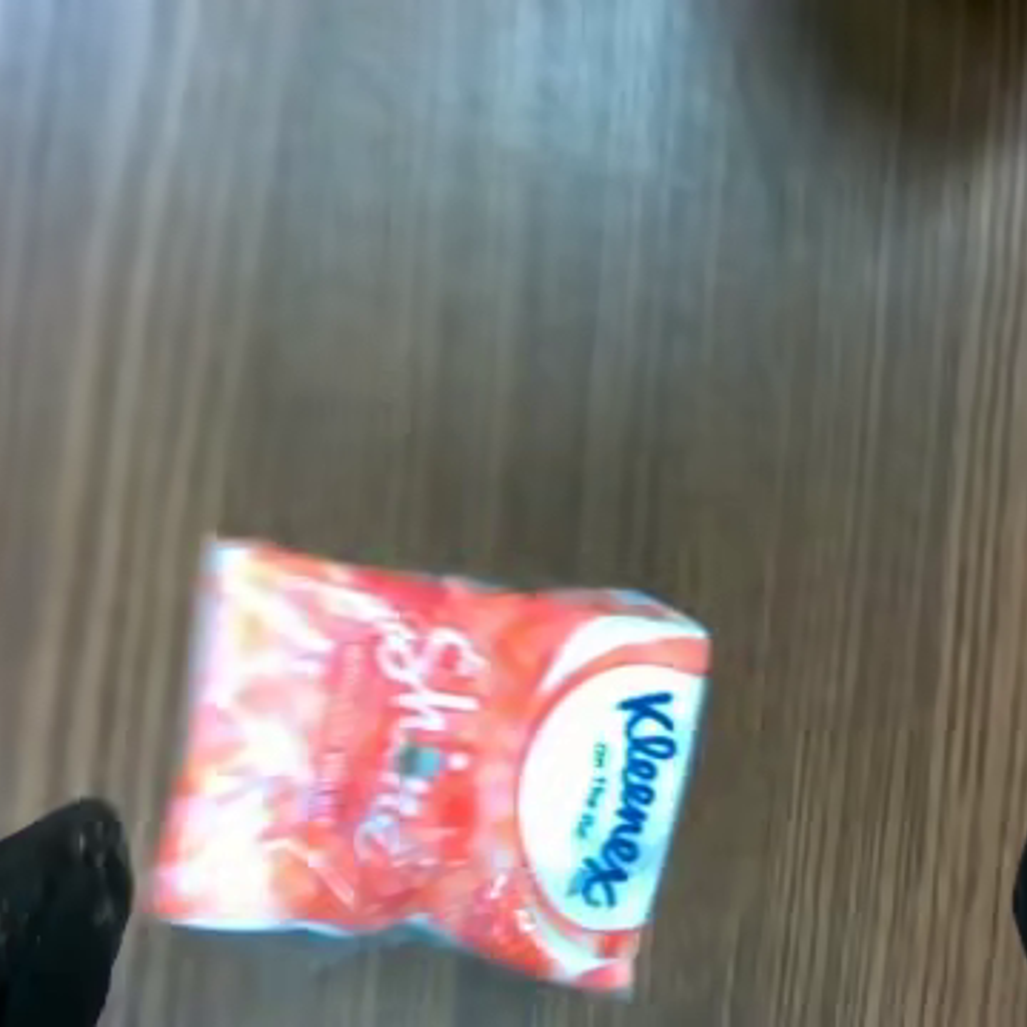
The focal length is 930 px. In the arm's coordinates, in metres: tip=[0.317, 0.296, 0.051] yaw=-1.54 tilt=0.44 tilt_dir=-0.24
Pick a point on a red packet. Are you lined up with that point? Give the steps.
Red packet: pixel (446, 723)
Going straight down, the gripper lands at: (547, 775)
Gap right in the image ≈ -0.014 m
Gap up in the image ≈ 0.006 m
Image right, in the arm's axes = (cos(yaw), sin(yaw)) = (cos(-1.54), sin(-1.54)) = (0.031, -1.000)
Image up, in the arm's axes = (-sin(yaw), cos(yaw)) = (1.000, 0.031)
Move = gap right × image right + gap up × image up = -0.014 × (0.031, -1.000) + 0.006 × (1.000, 0.031) = (0.006, 0.014) m
Target = tip + move = (0.317, 0.296) + (0.006, 0.014) = (0.323, 0.310) m
Length of the move = √(0.006² + 0.014²) = 0.015 m
Lined up (within 0.02 m)? 0.015 < 0.02, so yes
